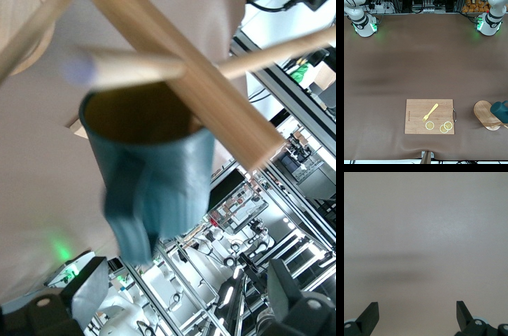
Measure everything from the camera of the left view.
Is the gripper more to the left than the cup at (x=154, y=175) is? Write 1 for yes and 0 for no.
0
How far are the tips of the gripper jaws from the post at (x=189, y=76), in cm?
~11.3 cm
